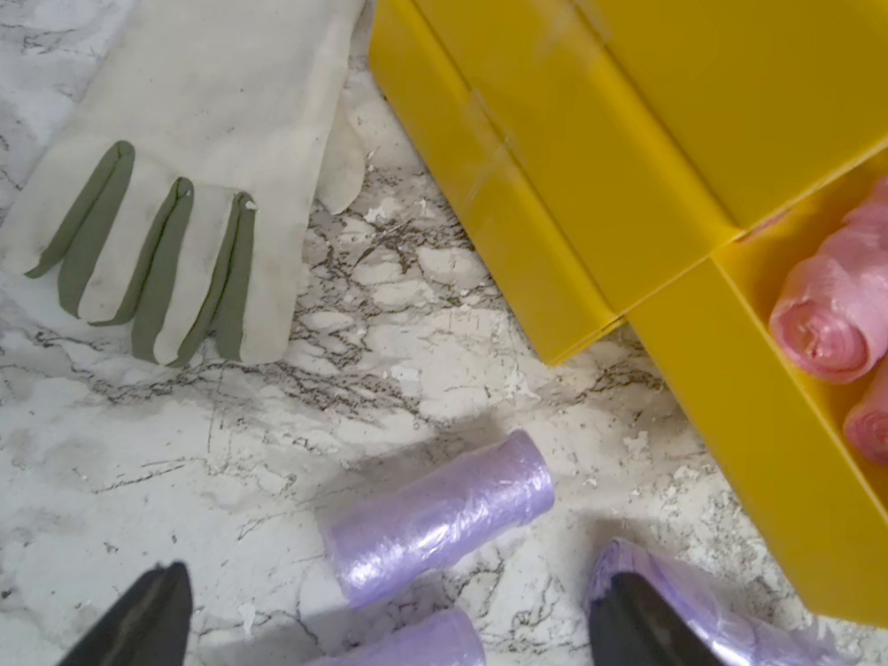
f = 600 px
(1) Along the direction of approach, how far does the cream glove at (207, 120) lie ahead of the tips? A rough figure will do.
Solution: About 27 cm
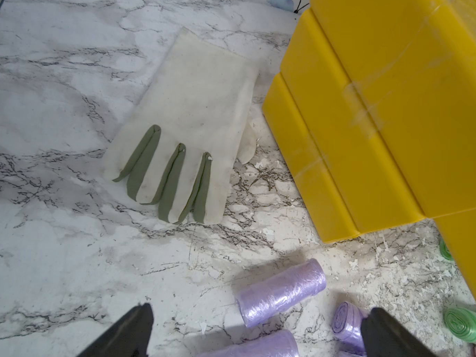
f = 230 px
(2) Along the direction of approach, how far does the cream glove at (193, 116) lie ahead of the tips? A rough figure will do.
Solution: About 25 cm
